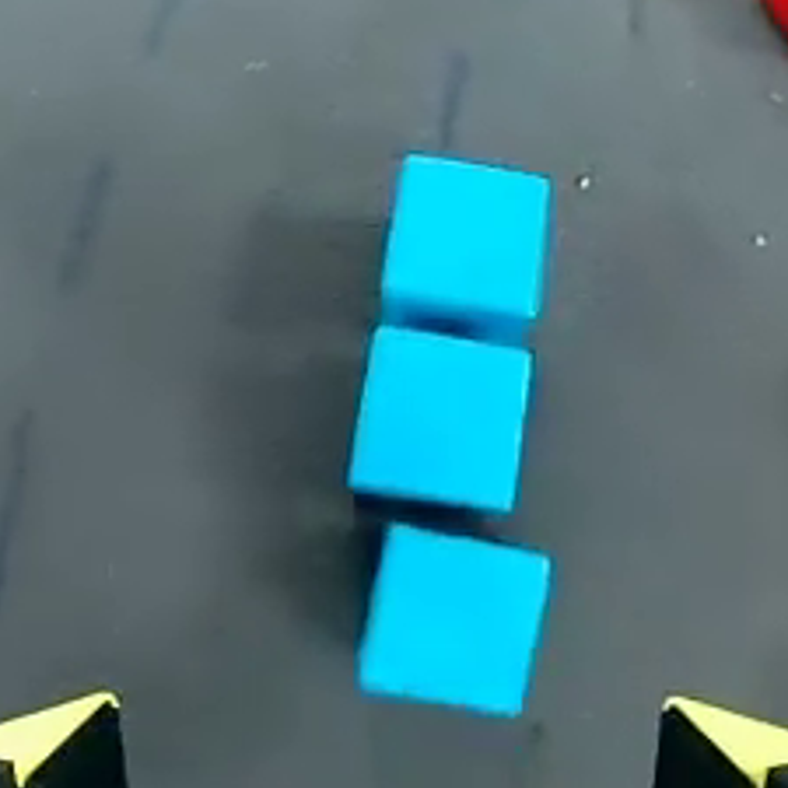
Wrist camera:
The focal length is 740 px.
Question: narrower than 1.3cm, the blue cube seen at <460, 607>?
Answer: No

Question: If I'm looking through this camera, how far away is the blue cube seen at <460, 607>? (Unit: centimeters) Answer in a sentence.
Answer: Measured from the camera, the blue cube seen at <460, 607> is 13.0cm away.

